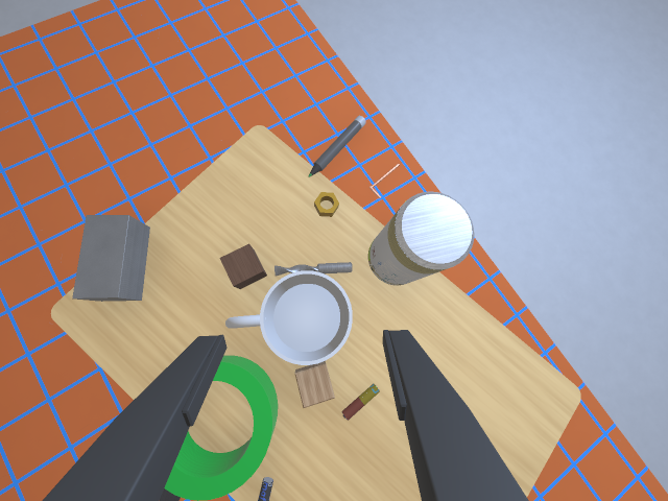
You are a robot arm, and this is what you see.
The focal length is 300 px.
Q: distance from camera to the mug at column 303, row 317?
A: Along the camera's viewing axis, the mug at column 303, row 317 is 32.8 cm out.
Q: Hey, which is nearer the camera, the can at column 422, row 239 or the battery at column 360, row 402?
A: In the comparison between the can at column 422, row 239 and the battery at column 360, row 402, the closer to the camera is the can.
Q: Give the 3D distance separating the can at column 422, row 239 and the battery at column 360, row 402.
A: Going straight from the can at column 422, row 239 to the battery at column 360, row 402 covers 18.6 cm.
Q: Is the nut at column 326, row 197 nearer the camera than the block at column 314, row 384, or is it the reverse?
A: The nut at column 326, row 197 and the block at column 314, row 384 differ in depth, and the closer of them is the block.
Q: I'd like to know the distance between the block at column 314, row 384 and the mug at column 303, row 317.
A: A straight line from the block at column 314, row 384 to the mug at column 303, row 317 would be 6.9 cm long.
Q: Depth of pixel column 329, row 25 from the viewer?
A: Pixel column 329, row 25 sits 147.5 cm from the camera.
